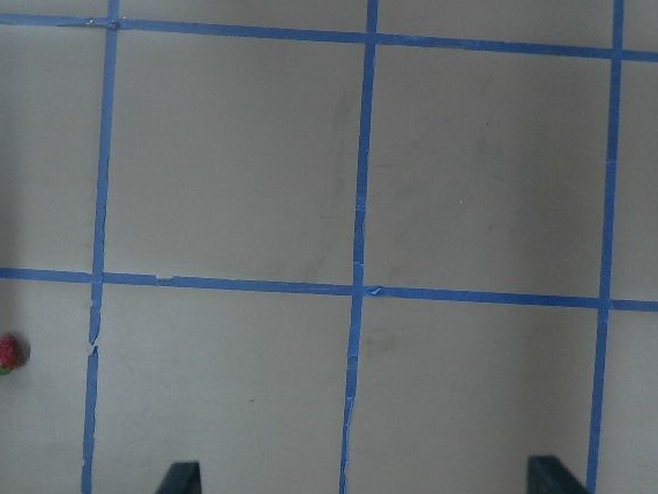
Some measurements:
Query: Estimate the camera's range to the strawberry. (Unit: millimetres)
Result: 476
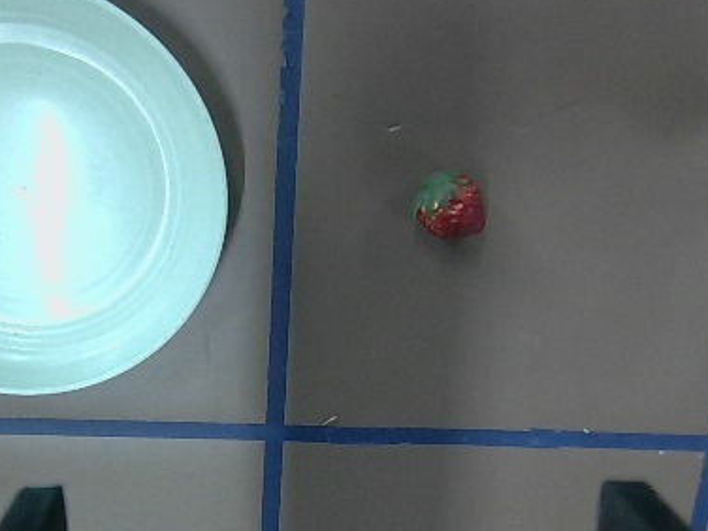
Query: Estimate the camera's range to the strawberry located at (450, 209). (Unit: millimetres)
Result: 409
